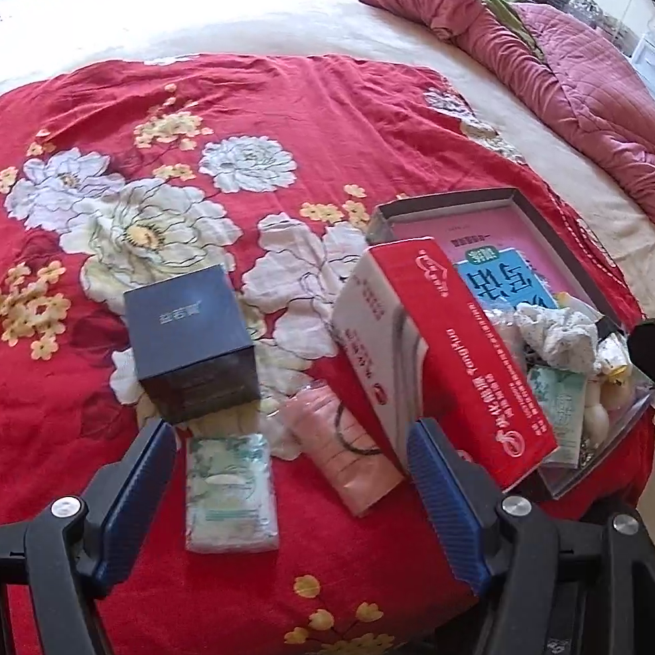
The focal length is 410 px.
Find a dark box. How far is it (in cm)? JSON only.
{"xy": [193, 345], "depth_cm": 23.5}
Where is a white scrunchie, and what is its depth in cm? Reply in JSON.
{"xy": [561, 335], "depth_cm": 24.8}
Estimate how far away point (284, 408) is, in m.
0.281
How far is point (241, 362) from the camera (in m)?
0.246
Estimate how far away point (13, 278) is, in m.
0.300
